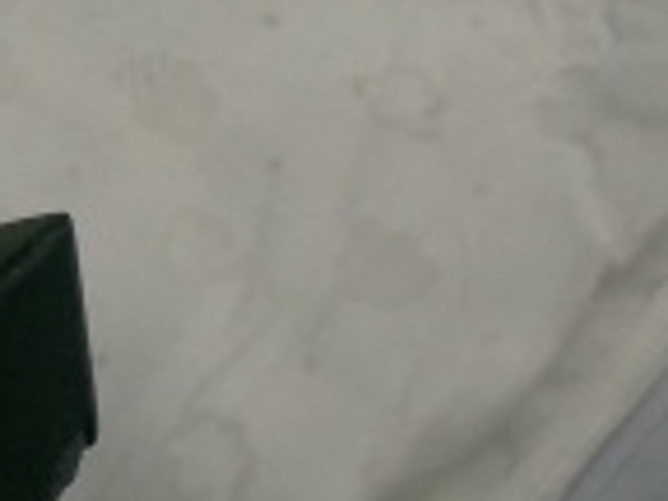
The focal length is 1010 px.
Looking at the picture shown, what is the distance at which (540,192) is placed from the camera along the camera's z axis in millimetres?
173

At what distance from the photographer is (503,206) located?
0.569 ft

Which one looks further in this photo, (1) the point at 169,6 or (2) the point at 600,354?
(1) the point at 169,6

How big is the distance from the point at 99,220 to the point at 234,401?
4.3cm

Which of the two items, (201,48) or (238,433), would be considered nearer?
(238,433)

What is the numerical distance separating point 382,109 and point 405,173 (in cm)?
1.4

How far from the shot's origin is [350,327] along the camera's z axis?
0.172 metres

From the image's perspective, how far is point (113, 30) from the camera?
202 mm

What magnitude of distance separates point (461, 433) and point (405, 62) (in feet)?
0.231

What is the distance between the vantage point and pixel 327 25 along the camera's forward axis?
0.195 metres

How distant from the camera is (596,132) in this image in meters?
0.174

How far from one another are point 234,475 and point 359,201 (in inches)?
1.99

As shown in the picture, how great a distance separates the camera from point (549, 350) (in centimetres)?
16.2

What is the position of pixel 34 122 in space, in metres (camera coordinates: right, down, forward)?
(-0.055, -0.024, 0.198)

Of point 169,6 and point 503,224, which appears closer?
point 503,224

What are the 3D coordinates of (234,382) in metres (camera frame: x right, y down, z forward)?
(-0.016, 0.022, 0.173)

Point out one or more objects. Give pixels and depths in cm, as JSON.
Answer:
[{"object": "cloth", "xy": [206, 109], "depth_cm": 19.4}]

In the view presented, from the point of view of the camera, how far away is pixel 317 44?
0.638 feet
